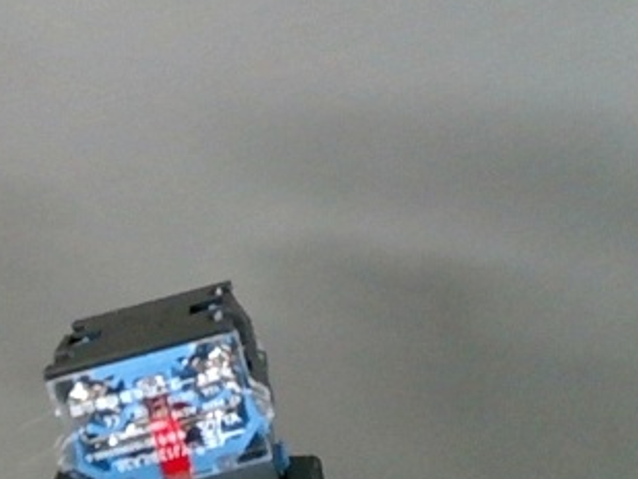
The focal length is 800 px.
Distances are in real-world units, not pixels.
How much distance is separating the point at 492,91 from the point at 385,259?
0.068 m

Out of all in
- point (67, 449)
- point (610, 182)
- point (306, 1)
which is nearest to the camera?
point (67, 449)

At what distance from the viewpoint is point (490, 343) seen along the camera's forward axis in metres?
0.300

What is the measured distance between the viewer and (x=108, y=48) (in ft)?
0.865

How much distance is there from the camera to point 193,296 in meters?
0.153

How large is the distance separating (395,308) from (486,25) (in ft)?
0.337

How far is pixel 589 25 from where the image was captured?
262 mm

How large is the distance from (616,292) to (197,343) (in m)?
0.203

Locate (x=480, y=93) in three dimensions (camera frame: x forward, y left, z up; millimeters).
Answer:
(269, -52, 48)

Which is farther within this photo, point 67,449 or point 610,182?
point 610,182

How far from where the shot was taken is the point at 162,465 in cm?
13.5

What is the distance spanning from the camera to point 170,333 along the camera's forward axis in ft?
0.449

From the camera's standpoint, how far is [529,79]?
267 mm

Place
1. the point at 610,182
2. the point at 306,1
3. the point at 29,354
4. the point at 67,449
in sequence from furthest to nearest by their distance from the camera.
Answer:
the point at 29,354 → the point at 610,182 → the point at 306,1 → the point at 67,449

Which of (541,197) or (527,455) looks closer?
(541,197)

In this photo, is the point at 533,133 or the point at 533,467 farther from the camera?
the point at 533,467

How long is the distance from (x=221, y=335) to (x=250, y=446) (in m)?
0.021

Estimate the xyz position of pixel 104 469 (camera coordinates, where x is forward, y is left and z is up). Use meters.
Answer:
(0.134, 0.037, -0.039)

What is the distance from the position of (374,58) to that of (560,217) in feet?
0.277

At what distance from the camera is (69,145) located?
0.275m

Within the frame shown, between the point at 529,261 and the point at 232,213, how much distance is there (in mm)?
106

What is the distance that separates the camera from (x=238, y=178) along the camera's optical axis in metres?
0.279

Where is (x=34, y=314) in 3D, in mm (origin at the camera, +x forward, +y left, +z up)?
(297, 109, -29)
